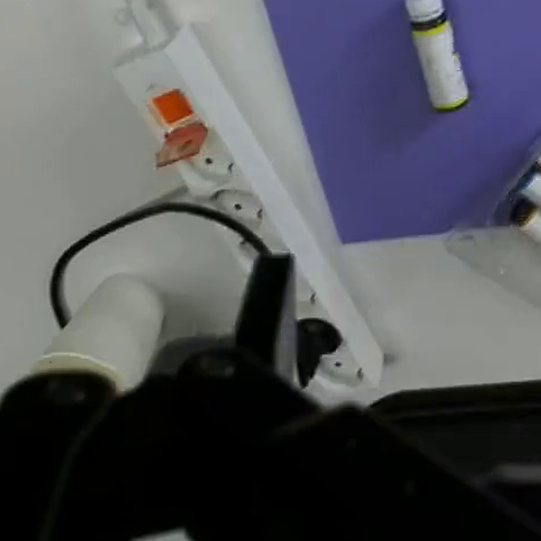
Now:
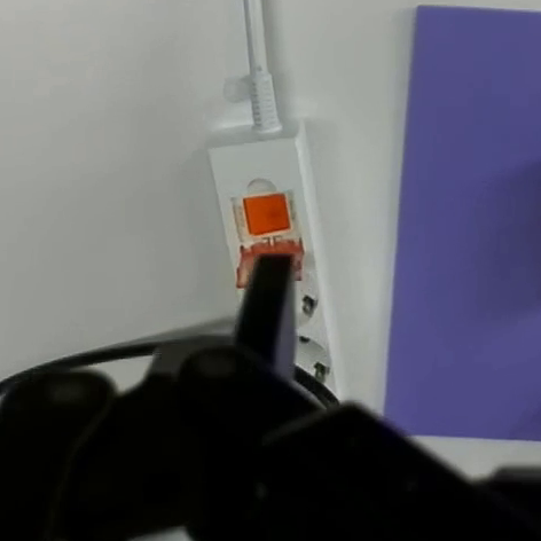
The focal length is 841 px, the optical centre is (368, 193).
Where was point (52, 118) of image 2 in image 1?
[15, 64]
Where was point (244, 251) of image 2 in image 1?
[168, 136]
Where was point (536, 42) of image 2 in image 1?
out of view
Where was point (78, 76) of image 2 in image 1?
[19, 30]
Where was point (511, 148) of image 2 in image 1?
[355, 8]
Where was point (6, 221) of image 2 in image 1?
[18, 143]
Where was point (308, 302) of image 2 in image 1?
[231, 162]
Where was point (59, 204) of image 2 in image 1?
[46, 124]
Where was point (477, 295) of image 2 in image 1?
[372, 129]
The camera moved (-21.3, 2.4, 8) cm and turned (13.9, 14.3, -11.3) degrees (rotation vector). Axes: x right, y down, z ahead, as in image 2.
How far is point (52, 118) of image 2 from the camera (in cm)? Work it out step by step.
Same point in image 1: (15, 64)
Lens distortion: small
Corrected for the turn = (15, 64) rotated by (-13.9, -14.3, 11.3) degrees = (-239, 167)
Parallax in x = -239 − 52 = -291 px
Pixels from centre = -239 − 368 = -607 px
Depth = (focal length × move right − pixels from centre × move ahead) / parallax = (841 × (-21.3) − (-607) × 8) / (-291) = (-17913.3 − (-4856)) / (-291) = -13057.3 / (-291) = 44.9 cm
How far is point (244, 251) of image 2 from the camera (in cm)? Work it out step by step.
Same point in image 1: (168, 136)
Lens distortion: small
Corrected for the turn = (168, 136) rotated by (-13.9, -14.3, 11.3) degrees = (-79, 281)
Parallax in x = -79 − 244 = -323 px
Pixels from centre = -79 − 368 = -447 px
Depth = (focal length × move right − pixels from centre × move ahead) / parallax = (841 × (-21.3) − (-447) × 8) / (-323) = (-17913.3 − (-3576)) / (-323) = -14337.3 / (-323) = 44.4 cm
